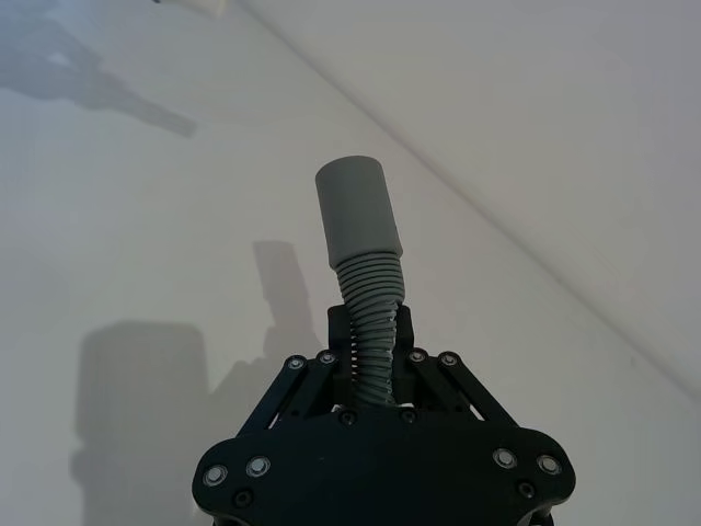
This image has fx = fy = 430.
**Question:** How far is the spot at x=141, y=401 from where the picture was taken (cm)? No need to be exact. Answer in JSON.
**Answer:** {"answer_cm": 22}

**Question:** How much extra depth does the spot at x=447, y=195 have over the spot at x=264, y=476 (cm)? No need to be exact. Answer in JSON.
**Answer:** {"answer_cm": 41}

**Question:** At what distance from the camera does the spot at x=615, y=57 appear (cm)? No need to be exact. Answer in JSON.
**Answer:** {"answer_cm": 47}

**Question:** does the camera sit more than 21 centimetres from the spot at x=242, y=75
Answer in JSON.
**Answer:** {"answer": true}

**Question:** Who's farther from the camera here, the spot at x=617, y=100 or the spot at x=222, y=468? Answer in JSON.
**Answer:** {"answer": "spot at x=617, y=100"}

